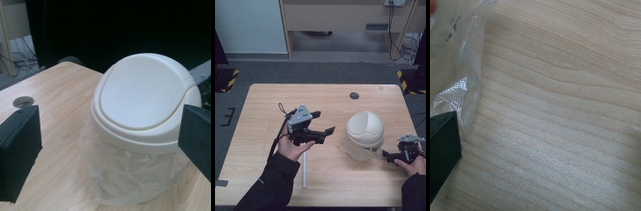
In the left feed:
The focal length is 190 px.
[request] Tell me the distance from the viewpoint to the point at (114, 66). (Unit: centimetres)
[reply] It's 24.5cm away.
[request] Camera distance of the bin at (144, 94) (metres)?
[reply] It's 0.213m away.
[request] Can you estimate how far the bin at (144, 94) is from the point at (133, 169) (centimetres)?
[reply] Just about 8.4cm.
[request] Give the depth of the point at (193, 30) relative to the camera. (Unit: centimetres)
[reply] It's 87.7cm away.
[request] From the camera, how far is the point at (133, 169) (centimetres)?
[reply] Roughly 21.5cm from the viewpoint.
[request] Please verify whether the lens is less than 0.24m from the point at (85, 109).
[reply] No.
